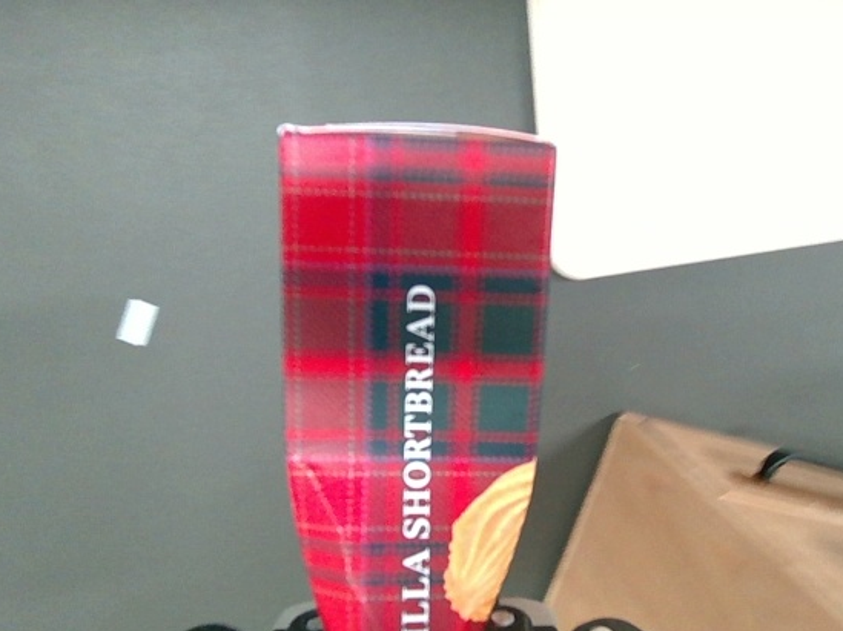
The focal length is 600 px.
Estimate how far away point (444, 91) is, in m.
0.476
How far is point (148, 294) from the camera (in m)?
0.488
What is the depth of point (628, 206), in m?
0.530
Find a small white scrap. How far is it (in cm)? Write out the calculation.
Position in the image: (137, 321)
Edges: (131, 344), (144, 301)
Span in the image = sqrt((144 - 131)^2 + (344 - 301)^2) = 45 px
Physical span: about 3.8 cm
Depth = focal length * physical span / span in the image = 600 * 3.8 / 45 = 50.7 cm
